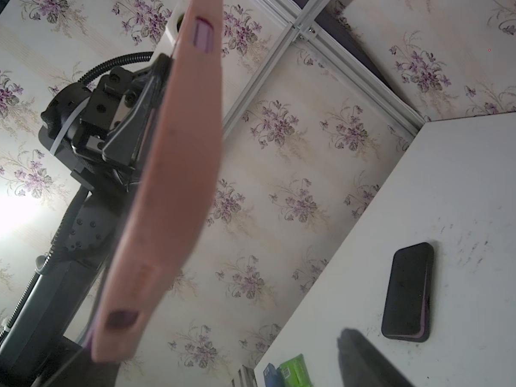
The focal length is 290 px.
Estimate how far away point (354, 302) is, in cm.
55.7
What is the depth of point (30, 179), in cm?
67.9
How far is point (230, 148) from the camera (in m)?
0.726
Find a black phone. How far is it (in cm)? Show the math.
Pixel: (405, 319)
Edge pixels: (404, 340), (410, 246)
Span in pixels = √((410 − 404)² + (340 − 246)²) = 94 px
True span ≈ 14.8 cm
Distance from the camera = focal length × true span / span in pixels = 290 × 14.8 / 94 = 45.7 cm
